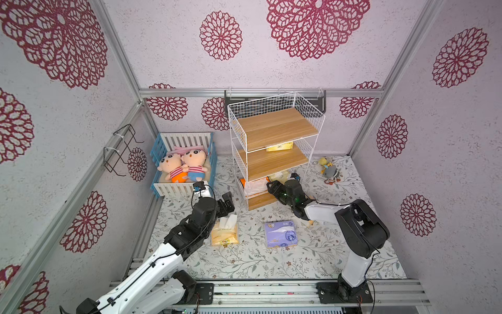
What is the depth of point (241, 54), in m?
0.839
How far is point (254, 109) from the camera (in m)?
0.800
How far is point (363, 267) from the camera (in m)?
0.565
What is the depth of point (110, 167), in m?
0.732
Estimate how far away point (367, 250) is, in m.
0.484
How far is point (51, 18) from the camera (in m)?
0.548
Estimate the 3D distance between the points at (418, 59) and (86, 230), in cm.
141.6
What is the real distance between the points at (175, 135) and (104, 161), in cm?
41.2
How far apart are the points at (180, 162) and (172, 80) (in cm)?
39.7
